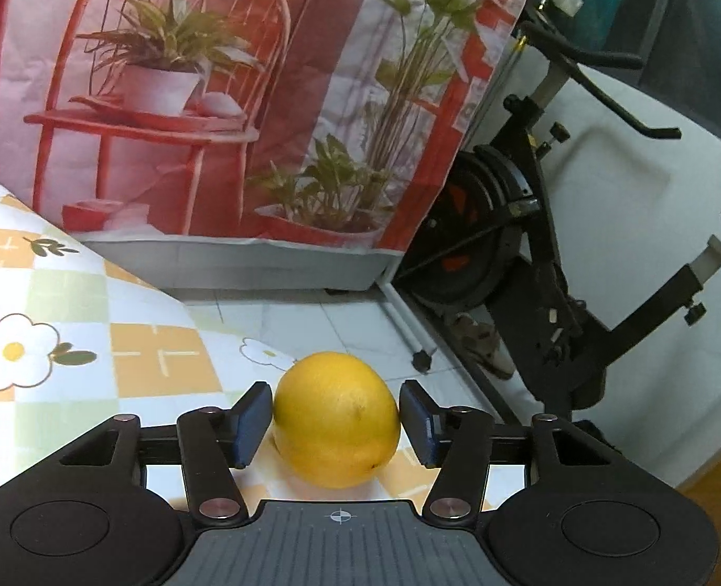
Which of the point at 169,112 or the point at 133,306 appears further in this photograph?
the point at 169,112

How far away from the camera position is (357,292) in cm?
118.9

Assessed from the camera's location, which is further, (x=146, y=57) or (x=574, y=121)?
(x=574, y=121)

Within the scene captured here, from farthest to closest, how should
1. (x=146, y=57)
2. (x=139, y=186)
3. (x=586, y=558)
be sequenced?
1. (x=139, y=186)
2. (x=146, y=57)
3. (x=586, y=558)

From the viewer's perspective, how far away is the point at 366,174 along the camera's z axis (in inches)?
34.47

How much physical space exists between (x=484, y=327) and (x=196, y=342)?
102.6 cm

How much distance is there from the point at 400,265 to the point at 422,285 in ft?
0.304

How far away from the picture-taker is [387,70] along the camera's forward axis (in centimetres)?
72.6

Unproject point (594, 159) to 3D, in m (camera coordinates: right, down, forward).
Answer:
(0.700, -0.397, 0.962)

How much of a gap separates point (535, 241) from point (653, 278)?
0.365m

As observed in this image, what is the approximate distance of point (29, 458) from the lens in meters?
0.107

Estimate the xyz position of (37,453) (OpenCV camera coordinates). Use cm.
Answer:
(-13.3, 6.6, 11.1)

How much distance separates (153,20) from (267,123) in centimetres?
30.7

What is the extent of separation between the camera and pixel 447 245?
3.499ft

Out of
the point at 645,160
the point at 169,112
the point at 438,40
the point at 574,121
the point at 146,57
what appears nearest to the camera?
the point at 146,57

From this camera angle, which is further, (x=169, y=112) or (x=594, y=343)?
(x=594, y=343)

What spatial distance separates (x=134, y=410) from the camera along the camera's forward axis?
0.501 ft

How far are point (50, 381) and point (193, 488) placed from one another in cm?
14.3

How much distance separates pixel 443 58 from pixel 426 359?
758 millimetres

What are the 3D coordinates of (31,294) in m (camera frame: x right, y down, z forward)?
(-0.195, -0.001, 0.172)

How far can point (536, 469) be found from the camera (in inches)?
2.66

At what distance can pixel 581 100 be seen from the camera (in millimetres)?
971

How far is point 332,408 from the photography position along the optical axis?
0.127 m
